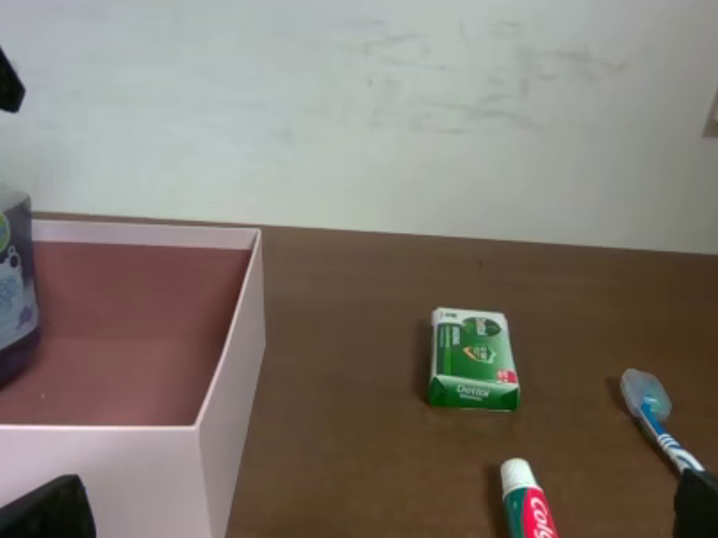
**Suppose the arm on whichever side of the frame is closer handles the green carton at (474,383). Is that the left-side arm?**
no

**Would the green carton at (474,383) have to move rightward in the picture to reach its centre?**
no

